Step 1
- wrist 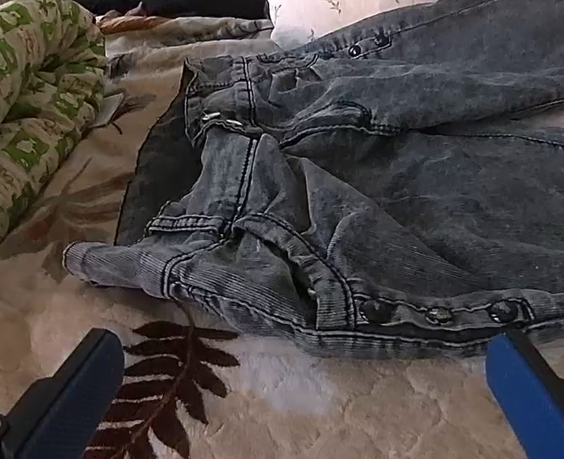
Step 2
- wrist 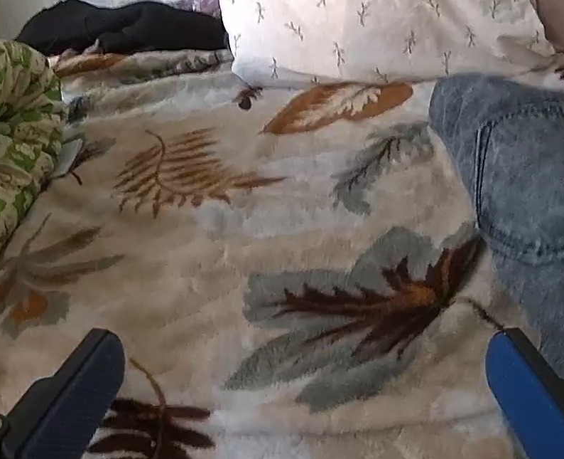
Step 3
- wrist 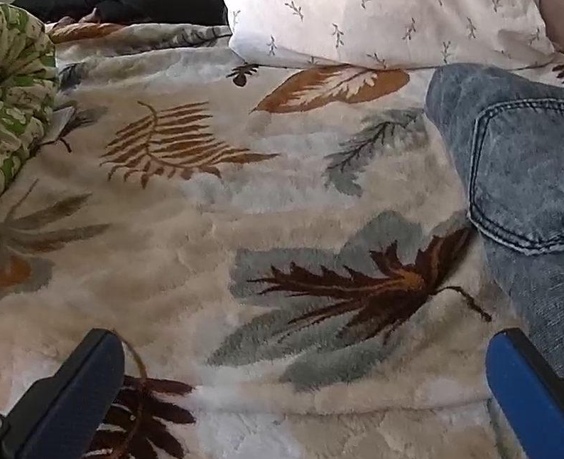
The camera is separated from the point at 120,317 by 23 cm.
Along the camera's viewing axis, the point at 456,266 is 23 cm out.
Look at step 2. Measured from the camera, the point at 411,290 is 23 cm away.
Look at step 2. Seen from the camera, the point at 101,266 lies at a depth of 29 cm.
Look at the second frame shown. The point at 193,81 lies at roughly 50 cm from the camera.
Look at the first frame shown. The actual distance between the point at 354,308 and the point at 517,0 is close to 40 cm.
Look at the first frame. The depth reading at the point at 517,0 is 37 cm.
